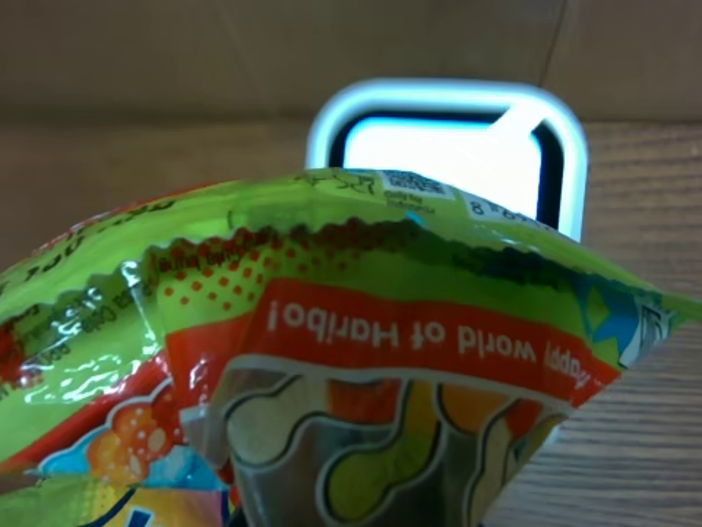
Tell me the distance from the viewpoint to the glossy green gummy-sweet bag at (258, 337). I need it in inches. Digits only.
2.2

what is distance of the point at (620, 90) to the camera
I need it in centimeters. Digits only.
22.9

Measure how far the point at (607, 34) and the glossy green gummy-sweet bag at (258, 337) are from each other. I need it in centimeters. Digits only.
21.6

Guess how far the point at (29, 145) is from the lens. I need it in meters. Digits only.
0.289

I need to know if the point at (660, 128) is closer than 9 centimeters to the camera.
no

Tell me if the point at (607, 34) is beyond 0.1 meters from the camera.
yes

